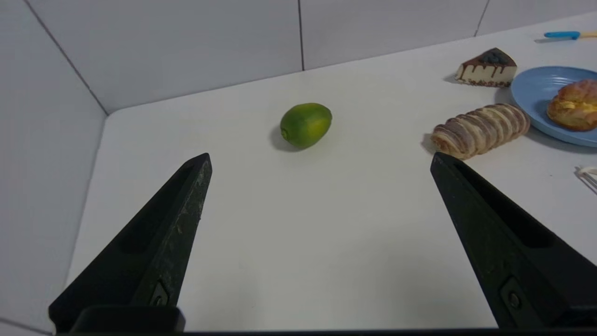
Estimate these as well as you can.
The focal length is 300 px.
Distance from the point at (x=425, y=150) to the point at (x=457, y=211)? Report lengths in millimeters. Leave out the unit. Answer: 387
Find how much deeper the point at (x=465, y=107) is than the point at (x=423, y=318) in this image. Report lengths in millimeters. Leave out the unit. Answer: 207
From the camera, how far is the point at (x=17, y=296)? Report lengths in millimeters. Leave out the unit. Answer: 302
